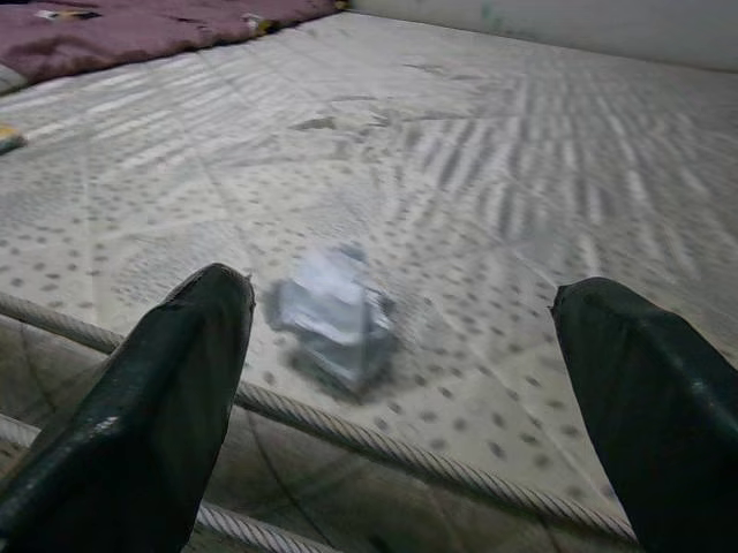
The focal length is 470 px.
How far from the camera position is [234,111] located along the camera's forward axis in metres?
0.586

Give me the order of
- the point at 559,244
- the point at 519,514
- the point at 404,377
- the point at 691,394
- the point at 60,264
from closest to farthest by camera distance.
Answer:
the point at 691,394
the point at 519,514
the point at 404,377
the point at 60,264
the point at 559,244

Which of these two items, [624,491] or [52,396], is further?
[52,396]

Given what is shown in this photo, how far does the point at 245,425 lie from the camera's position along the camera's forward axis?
23.4 centimetres

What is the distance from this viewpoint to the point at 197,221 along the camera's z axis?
1.209ft

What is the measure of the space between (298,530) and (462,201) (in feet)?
1.021

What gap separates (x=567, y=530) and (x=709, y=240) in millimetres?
354

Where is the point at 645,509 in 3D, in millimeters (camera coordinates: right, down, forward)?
(42, 36, 72)

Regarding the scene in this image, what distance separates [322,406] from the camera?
23.8cm

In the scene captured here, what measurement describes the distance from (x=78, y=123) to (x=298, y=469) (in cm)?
47.4

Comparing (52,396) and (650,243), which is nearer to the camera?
(52,396)

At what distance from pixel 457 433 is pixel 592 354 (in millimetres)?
157

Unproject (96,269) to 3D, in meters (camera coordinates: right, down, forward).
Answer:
(-0.180, -0.004, 0.311)

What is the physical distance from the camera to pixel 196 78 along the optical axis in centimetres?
68.3

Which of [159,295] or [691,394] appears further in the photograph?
[159,295]

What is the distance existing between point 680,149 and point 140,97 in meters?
0.722

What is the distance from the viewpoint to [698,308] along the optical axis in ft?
1.110

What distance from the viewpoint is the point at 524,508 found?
0.675 ft

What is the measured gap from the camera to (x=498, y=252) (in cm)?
37.3

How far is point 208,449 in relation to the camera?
7.7 centimetres

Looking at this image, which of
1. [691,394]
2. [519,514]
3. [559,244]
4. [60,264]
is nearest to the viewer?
[691,394]

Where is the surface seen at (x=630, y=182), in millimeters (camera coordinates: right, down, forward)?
(294, -103, 525)

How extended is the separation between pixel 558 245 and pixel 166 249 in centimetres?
30.7
